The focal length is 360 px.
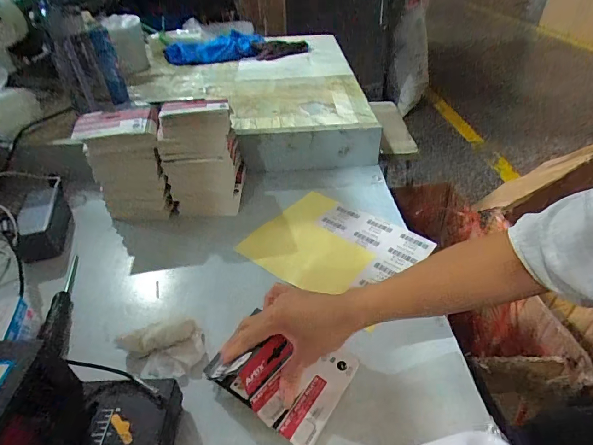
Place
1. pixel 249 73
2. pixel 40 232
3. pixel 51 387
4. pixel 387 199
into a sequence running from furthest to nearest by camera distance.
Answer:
pixel 249 73
pixel 387 199
pixel 40 232
pixel 51 387

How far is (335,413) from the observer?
0.35 metres

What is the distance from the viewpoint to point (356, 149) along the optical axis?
70.7cm

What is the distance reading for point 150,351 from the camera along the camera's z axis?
40.5 cm

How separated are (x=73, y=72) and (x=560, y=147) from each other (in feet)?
7.08

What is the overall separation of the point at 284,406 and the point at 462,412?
0.17 meters

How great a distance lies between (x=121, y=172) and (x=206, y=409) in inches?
15.01

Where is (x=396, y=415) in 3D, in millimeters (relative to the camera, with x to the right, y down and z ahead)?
(98, 189, 355)

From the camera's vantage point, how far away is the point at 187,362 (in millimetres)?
400

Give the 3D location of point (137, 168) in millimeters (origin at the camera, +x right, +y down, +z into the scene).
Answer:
(-249, -84, 568)

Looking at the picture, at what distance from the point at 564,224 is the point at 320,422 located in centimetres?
28.2

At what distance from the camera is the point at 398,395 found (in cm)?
37.0

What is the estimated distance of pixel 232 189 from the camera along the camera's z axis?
1.967 feet

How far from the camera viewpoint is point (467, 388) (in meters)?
0.38

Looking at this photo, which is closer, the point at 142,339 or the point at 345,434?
the point at 345,434

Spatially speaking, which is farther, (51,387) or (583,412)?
(583,412)

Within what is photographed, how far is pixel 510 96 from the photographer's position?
1734 mm

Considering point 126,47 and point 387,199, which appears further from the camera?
point 126,47

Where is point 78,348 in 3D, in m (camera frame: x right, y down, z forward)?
(-0.255, 0.148, 0.425)

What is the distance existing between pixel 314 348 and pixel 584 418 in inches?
14.37

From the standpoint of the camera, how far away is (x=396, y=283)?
365 mm

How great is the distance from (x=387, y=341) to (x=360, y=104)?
1.779 ft

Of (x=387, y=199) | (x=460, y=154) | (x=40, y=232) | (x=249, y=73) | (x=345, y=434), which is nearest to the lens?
(x=345, y=434)
